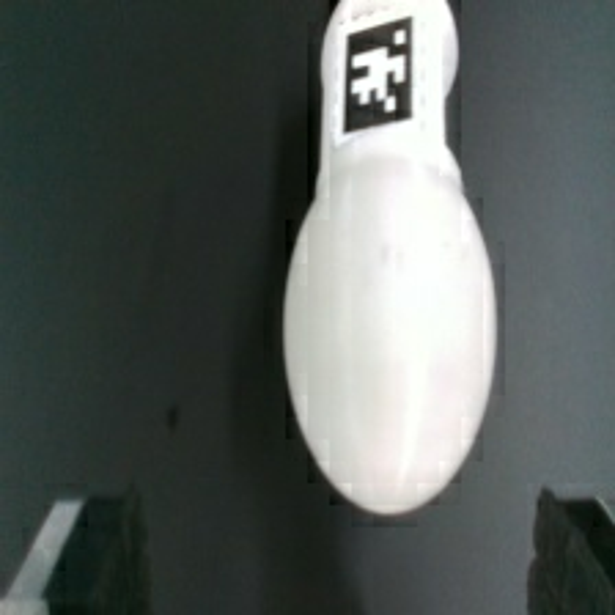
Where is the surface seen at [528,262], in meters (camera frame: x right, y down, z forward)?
(0.081, -0.009, 0.164)

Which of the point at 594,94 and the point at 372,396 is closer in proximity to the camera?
the point at 372,396

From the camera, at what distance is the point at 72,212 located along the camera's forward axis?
16.4 centimetres

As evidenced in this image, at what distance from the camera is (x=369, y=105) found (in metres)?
0.13

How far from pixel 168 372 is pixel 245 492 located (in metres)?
0.04

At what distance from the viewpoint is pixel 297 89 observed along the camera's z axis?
6.73 inches

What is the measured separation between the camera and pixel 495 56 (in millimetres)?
174

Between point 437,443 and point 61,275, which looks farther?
point 61,275

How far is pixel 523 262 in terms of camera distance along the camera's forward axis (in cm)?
16.4

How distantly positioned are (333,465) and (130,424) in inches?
3.14

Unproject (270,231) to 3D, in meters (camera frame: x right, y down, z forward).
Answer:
(-0.016, -0.015, 0.164)

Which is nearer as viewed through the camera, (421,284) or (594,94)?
(421,284)

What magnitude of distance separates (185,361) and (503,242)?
0.398 feet

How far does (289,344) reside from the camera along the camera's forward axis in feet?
0.40

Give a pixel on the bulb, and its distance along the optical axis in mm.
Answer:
[393, 330], 107 mm

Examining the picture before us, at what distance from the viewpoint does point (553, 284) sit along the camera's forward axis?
0.16 m

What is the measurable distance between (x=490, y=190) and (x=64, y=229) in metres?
0.16

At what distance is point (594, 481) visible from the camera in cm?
15.4
